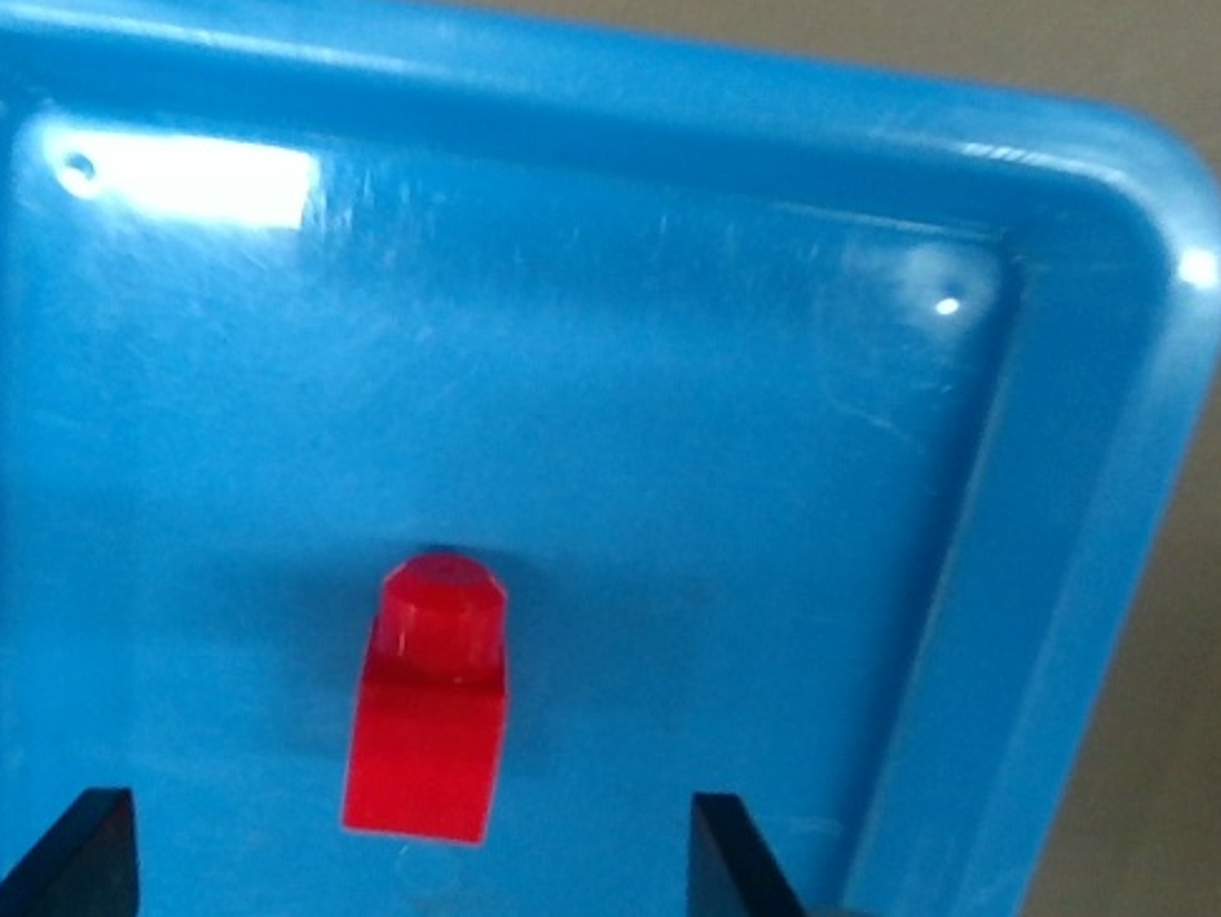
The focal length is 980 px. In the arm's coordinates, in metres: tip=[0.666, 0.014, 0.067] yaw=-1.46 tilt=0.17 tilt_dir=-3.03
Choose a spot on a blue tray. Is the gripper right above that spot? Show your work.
Blue tray: at (232, 292)
Spot straight below the gripper: (422, 744)
Error right in the image ≈ -0.039 m
Error up in the image ≈ 0.090 m
Image right, in the arm's axes = (cos(yaw), sin(yaw)) = (cos(-1.46), sin(-1.46)) = (0.111, -0.994)
Image up, in the arm's axes = (-sin(yaw), cos(yaw)) = (0.994, 0.111)
Move = error right × image right + error up × image up = -0.039 × (0.111, -0.994) + 0.090 × (0.994, 0.111) = (0.085, 0.049) m
Goal = tip + move = (0.666, 0.014) + (0.085, 0.049) = (0.751, 0.063) m
Length of the move = √(0.085² + 0.049²) = 0.098 m
Lined up (within 0.02 m)? 0.098 ≥ 0.02, so no
